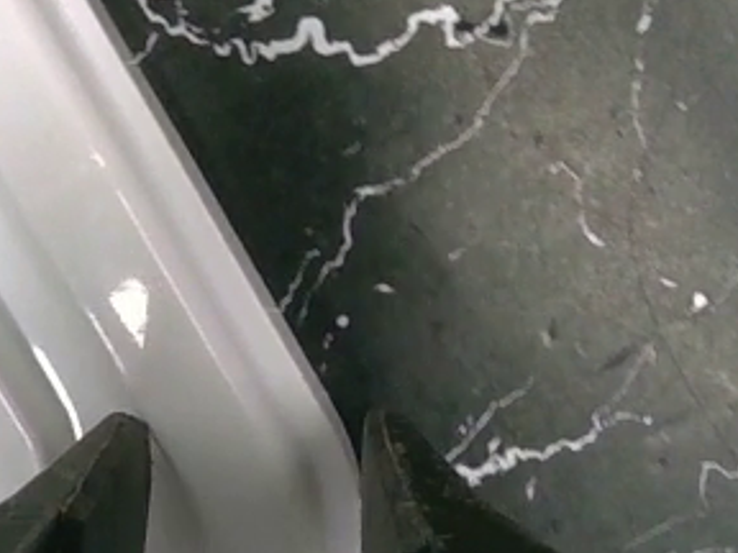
The photo places the point at (375, 16) at a depth of 6.1 in.
The camera is separated from the point at (585, 311) by 6.3 in.
Straight-line distance, the point at (590, 262) to the point at (585, 510): 1.5 in.
Straight-line distance, the point at (641, 362) to the point at (375, 16): 2.4 in.
The z-distance from the camera to the point at (585, 510) is 6.5 in.
Looking through the camera, the point at (590, 262) is about 6.3 in away.
